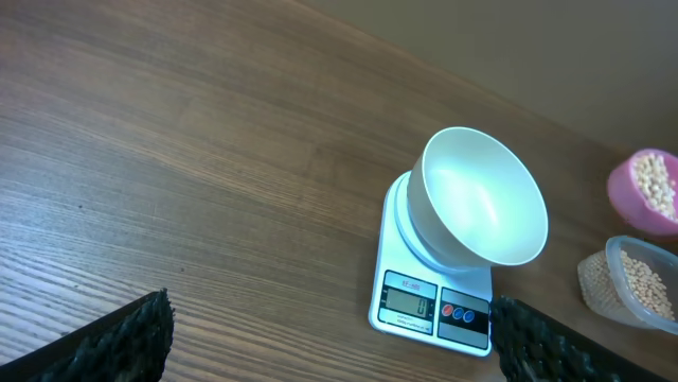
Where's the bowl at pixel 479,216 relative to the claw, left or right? From what I can see, right.
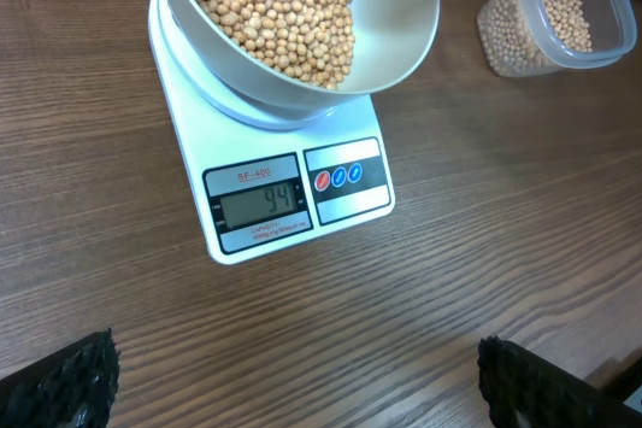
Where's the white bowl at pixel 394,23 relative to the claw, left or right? From what I can see, right.
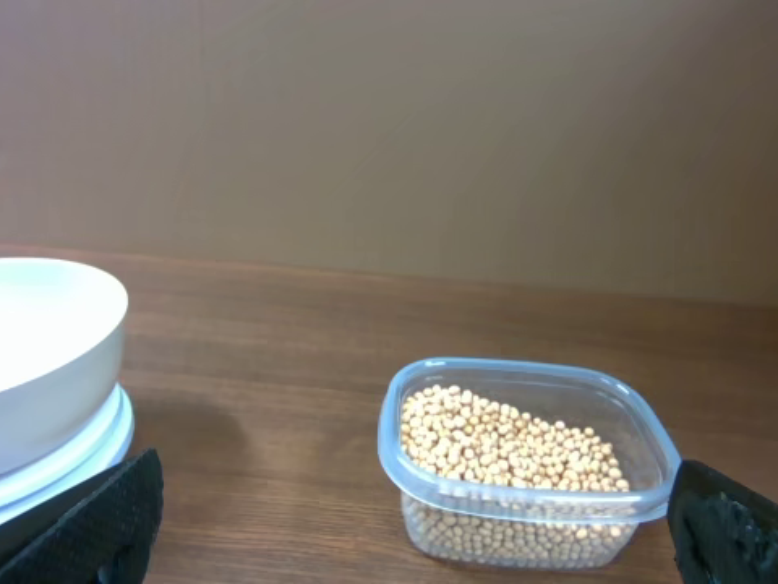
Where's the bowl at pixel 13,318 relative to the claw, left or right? From what I can see, left.
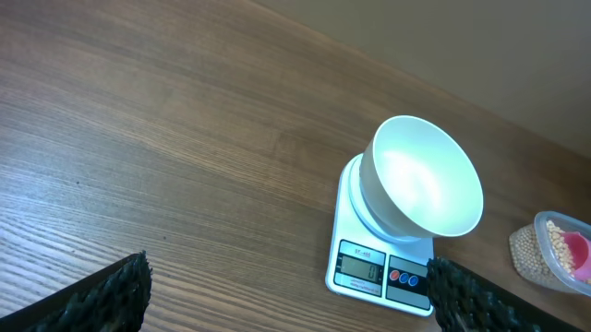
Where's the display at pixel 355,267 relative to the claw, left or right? From what I can see, right.
